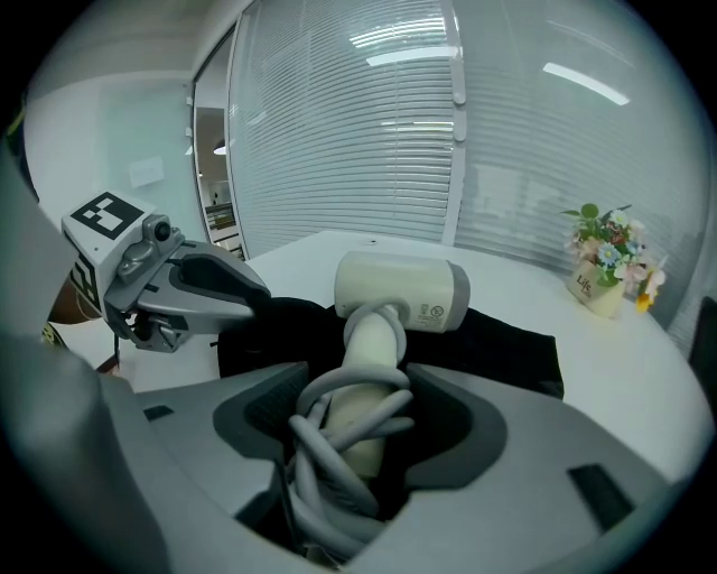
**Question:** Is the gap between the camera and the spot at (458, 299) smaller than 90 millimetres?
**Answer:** No.

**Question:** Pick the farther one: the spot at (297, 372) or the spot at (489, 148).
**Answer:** The spot at (489, 148) is further.

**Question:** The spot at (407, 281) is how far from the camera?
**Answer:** Maybe 111 millimetres.

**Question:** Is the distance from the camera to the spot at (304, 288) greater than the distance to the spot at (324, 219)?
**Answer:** No.

